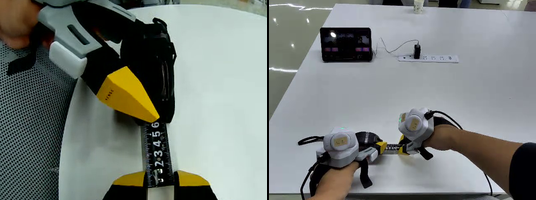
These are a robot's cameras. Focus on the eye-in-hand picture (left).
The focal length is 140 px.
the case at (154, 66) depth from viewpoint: 0.107 meters
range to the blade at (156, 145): 0.118 meters
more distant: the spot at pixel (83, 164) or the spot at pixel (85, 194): the spot at pixel (83, 164)
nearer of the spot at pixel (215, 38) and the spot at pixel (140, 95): the spot at pixel (140, 95)
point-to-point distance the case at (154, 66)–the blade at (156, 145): 0.068 meters
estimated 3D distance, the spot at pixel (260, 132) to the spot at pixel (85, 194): 0.220 meters
